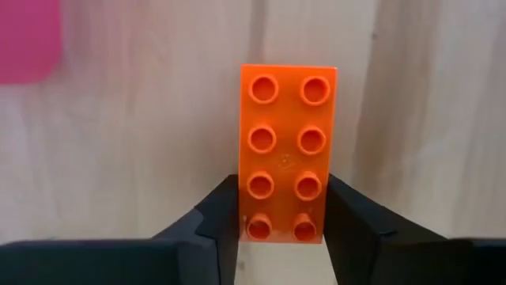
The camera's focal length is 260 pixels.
Is the orange block's width under 0.76 inches?
No
From where this photo was taken, how far away is the orange block? Measure in inches. A rough figure will do. Just the number.
4
